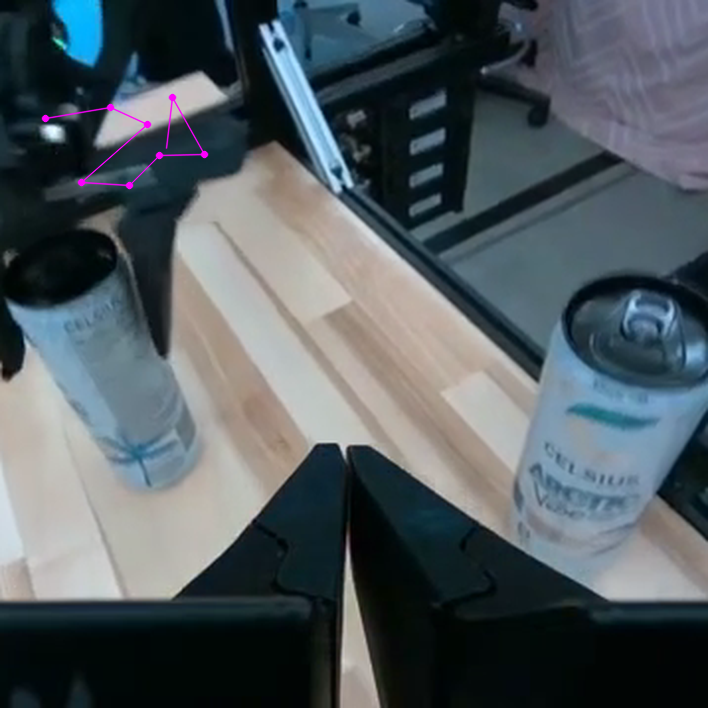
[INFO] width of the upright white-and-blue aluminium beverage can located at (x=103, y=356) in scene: 5.1 cm
